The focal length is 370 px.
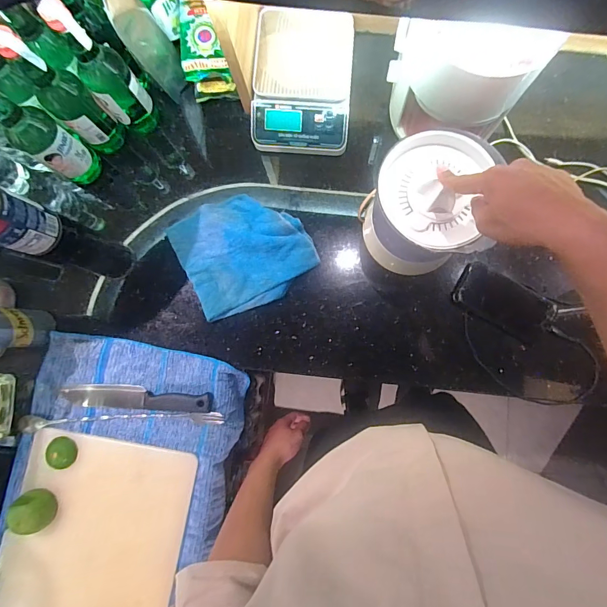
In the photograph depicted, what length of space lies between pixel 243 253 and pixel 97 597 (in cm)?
56.4

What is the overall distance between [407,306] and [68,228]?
21.84 inches

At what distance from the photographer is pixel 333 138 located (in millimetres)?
601

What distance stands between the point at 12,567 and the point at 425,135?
2.742 ft

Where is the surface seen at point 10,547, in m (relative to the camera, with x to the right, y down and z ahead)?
(-0.425, 0.355, 0.574)

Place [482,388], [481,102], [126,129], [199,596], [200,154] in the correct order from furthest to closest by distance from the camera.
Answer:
[200,154]
[126,129]
[482,388]
[481,102]
[199,596]

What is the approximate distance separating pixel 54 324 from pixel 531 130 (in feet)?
2.779

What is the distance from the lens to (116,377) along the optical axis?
0.607 meters

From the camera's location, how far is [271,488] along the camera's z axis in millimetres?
562

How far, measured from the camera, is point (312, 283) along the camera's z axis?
59.7 cm

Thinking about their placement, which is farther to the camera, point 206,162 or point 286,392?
point 286,392

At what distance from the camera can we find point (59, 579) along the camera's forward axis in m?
0.582

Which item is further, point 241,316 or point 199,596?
point 241,316

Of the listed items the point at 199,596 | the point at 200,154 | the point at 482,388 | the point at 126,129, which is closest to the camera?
the point at 199,596

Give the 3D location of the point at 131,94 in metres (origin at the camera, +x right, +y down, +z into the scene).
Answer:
(-0.252, -0.309, 0.557)

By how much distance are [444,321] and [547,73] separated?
1.565 ft

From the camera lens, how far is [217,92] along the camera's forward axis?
616 mm

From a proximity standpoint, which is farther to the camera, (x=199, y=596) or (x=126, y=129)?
(x=126, y=129)

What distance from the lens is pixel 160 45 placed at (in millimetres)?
569

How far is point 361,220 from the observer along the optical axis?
1.970 feet

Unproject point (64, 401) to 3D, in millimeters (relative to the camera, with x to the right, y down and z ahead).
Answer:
(-371, 152, 606)

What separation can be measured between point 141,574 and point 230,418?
0.861 ft

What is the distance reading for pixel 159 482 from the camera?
586 millimetres
